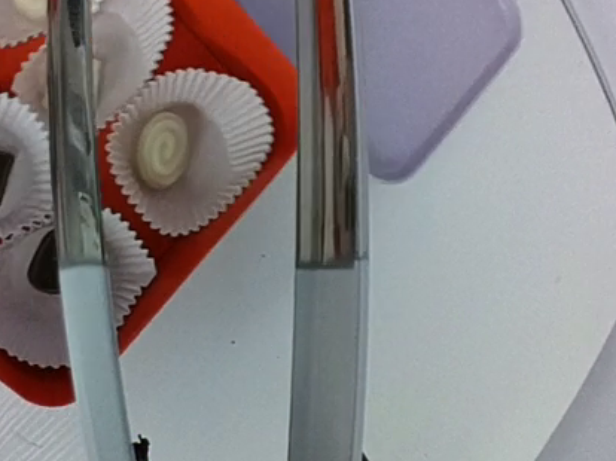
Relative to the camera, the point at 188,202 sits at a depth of 24 centimetres.
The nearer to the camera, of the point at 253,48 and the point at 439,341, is the point at 253,48.
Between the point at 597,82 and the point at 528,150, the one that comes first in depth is the point at 528,150.
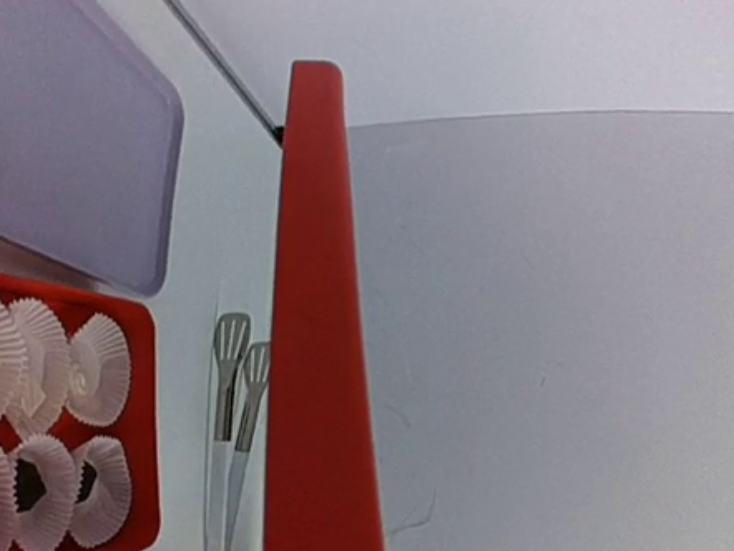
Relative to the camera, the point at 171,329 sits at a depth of 53 centimetres.
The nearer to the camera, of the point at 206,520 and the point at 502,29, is the point at 206,520.
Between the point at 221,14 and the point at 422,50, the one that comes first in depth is the point at 221,14.
